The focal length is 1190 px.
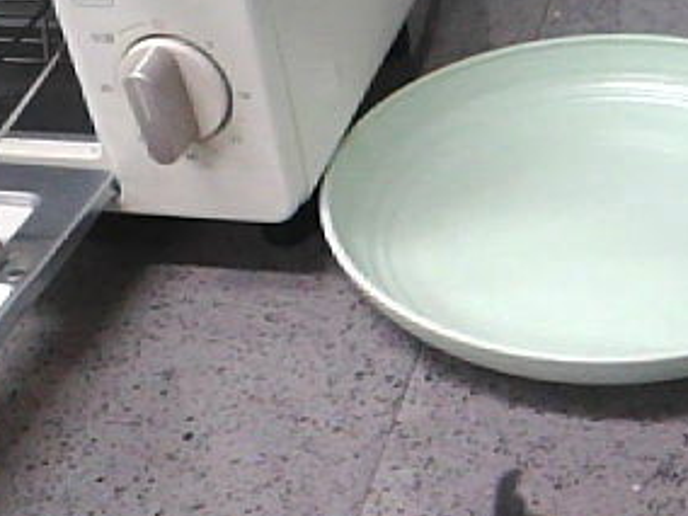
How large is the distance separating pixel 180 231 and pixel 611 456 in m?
0.195

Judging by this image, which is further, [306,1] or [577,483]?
[306,1]

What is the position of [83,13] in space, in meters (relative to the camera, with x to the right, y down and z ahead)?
(-0.078, -0.074, 0.377)

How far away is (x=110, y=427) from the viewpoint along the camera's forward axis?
379 millimetres

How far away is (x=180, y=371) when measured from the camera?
0.395m

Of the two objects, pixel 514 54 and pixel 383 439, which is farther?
pixel 514 54

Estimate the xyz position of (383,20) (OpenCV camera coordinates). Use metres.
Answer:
(0.016, -0.094, 0.476)

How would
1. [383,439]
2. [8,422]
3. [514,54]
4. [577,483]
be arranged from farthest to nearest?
[514,54] > [8,422] > [383,439] > [577,483]

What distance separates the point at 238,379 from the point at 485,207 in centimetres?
11.4

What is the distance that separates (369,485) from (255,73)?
130mm

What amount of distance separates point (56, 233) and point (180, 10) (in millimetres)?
86

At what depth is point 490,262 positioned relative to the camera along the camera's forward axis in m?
0.410

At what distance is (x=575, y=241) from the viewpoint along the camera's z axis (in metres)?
0.415

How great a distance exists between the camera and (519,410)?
0.358m

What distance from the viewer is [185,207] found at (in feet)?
1.364

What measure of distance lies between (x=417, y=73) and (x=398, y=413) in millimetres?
213

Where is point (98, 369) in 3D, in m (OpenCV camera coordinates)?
(-0.080, 0.037, 0.401)

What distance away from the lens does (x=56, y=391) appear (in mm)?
396

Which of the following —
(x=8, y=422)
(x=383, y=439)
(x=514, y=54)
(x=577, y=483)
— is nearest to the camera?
(x=577, y=483)

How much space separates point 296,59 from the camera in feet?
1.284

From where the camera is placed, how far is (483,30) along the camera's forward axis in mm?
558

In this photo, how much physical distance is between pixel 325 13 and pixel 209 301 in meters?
0.107
